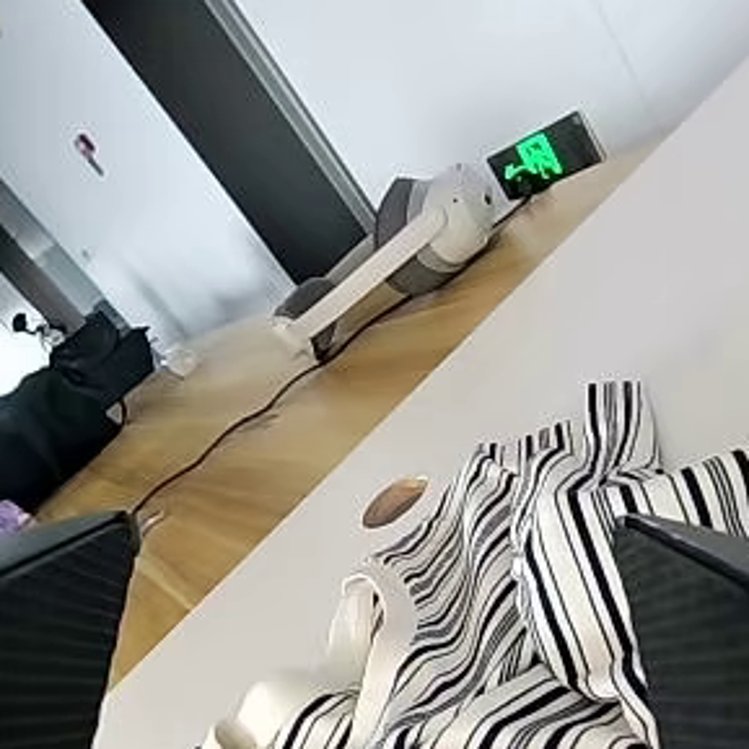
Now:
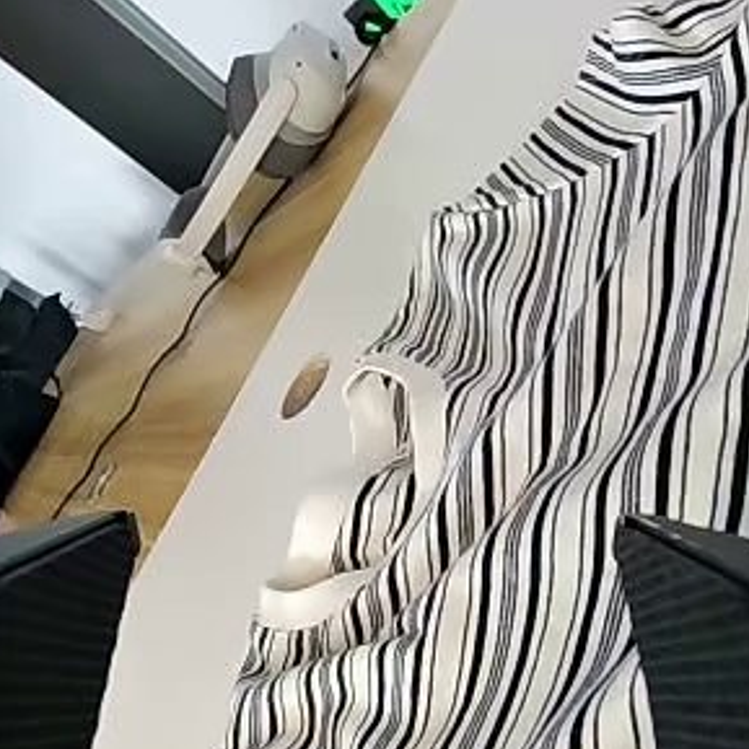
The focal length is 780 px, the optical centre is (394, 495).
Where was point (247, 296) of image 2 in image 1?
[344, 391]
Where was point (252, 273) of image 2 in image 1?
[355, 370]
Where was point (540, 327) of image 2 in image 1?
hidden
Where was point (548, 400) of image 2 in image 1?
hidden
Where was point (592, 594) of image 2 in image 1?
out of view
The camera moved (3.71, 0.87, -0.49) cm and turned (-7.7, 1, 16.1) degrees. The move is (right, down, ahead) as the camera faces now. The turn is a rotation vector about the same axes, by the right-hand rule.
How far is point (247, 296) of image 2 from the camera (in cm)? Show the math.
Match in image 1: (344, 391)
Lens distortion: small
Corrected for the turn = (344, 391) rotated by (7.7, -1, -16.1) degrees = (286, 303)
Disparity in x = 286 - 247 = 39 px
Pixels from centre = 286 - 394 = -108 px
Depth = (focal length * move right - pixels from centre * move ahead) / disparity = (780 * 3.71 - (-108) * (-0.49)) / 39 = (2893.8 - 52.92) / 39 = 2840.88 / 39 = 72.8 cm
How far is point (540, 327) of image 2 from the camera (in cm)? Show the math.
Match in image 1: hidden, so can't triangulate
Estimated depth ≈ 29.3 cm
